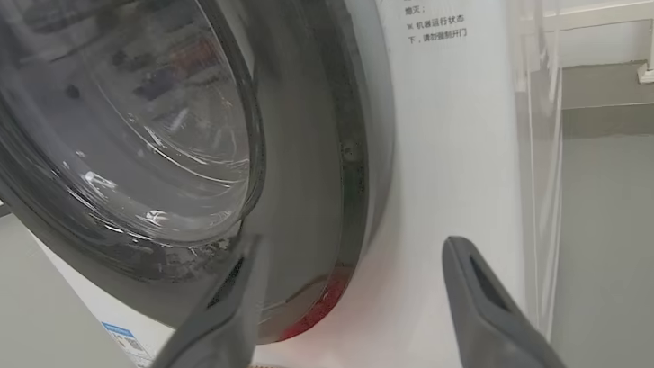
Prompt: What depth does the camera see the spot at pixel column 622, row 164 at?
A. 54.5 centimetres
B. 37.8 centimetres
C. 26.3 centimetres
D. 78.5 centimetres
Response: D

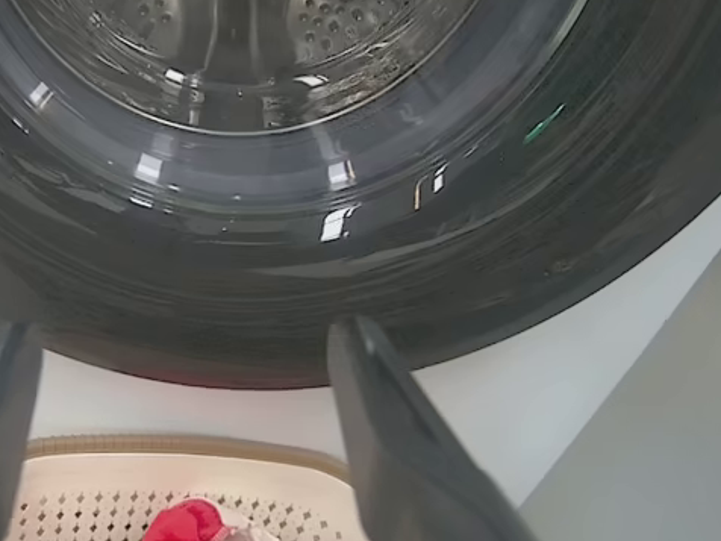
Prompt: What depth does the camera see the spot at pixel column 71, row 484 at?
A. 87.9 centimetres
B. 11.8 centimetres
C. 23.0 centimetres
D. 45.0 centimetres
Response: D

